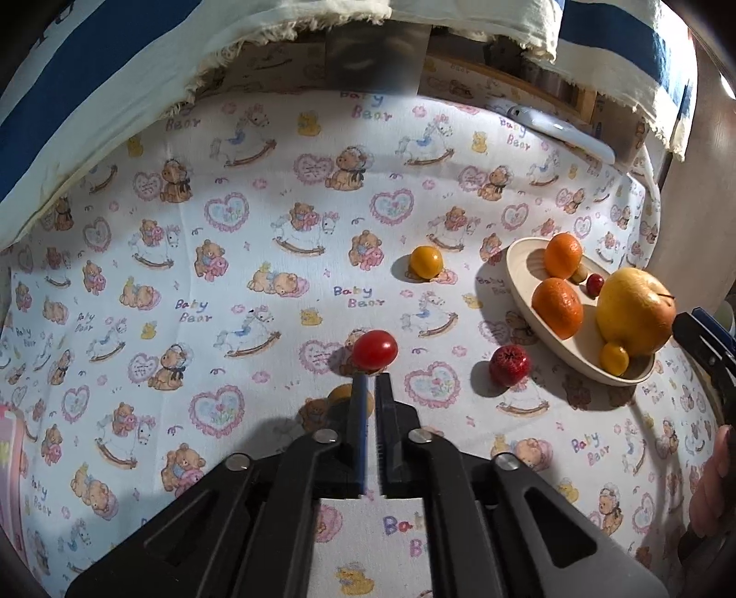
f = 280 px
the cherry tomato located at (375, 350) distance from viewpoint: 0.162m.
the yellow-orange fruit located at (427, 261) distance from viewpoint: 0.226m.
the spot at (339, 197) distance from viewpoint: 0.204m.
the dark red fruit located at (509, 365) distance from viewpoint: 0.157m.
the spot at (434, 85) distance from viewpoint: 0.229m.
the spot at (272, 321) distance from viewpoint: 0.192m.
